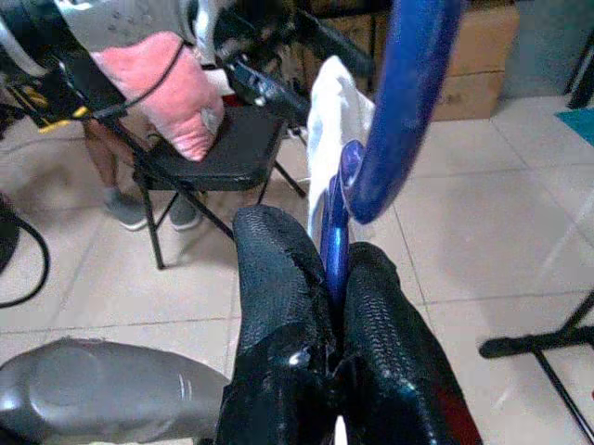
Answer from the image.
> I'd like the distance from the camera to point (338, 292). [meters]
Depth: 0.073 m.
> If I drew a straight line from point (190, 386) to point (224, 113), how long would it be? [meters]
~0.808 m
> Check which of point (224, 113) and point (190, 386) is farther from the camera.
Point (224, 113), by depth.
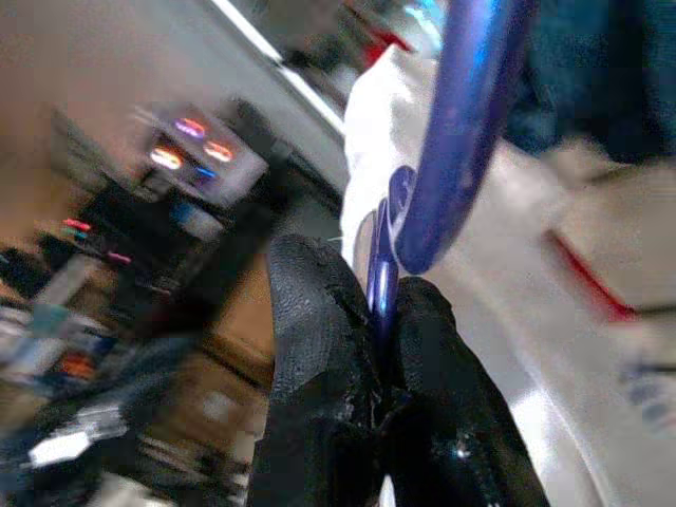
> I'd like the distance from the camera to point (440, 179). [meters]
Depth: 0.055 m.
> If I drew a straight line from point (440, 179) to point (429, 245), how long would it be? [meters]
~0.011 m
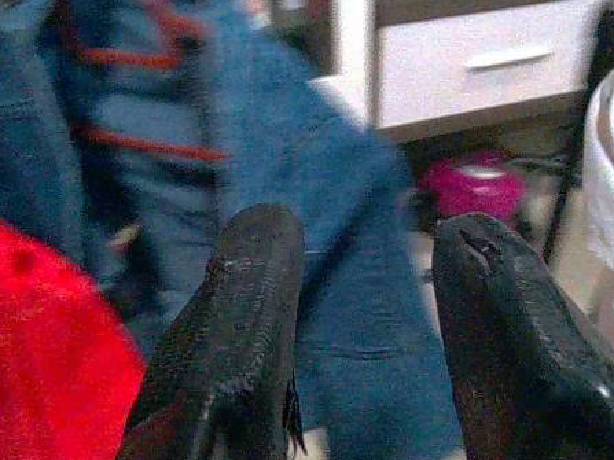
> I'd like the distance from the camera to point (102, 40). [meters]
Depth: 0.321 m.
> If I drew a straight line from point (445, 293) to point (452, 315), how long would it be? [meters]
~0.004 m
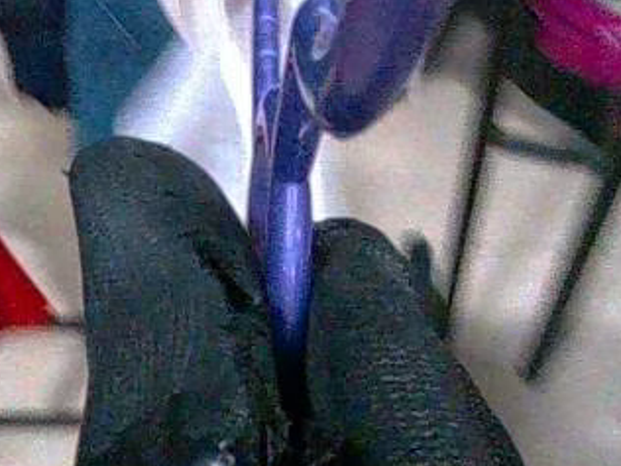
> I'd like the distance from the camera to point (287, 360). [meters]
Depth: 0.073 m.
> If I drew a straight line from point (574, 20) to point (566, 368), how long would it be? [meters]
~0.479 m
